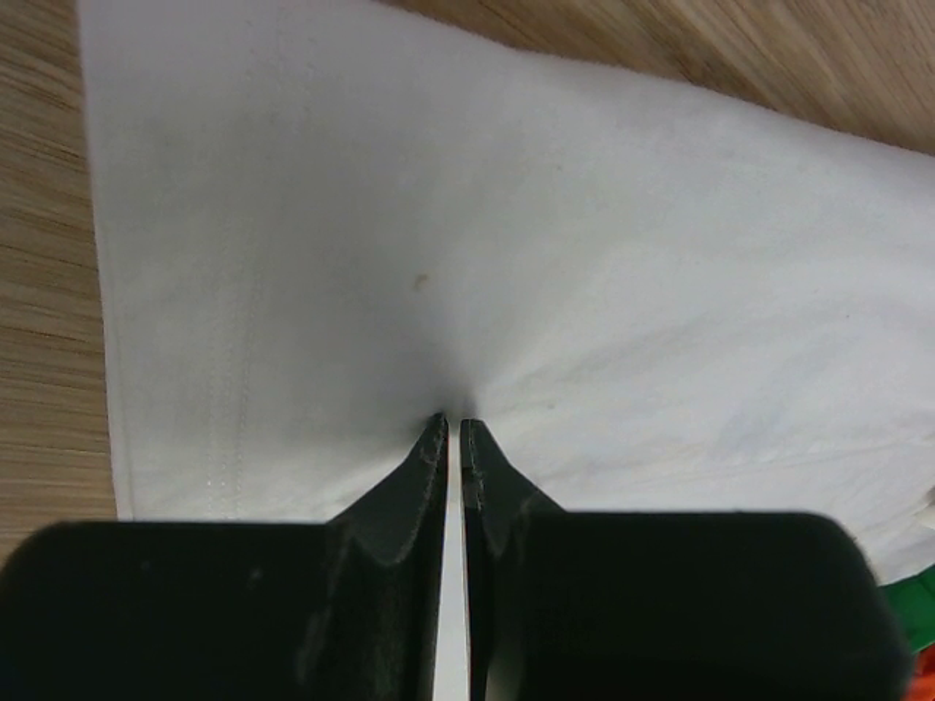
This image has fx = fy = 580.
### The cloth at 510,221 sideways from the fingers: how far in millimetres? Tell me briefly.
Around 12 mm right.

### Approach-axis distance from fingertips to the cloth at 510,221, please. Report lengths in millimetres. Tell me briefly.
Estimated 11 mm.

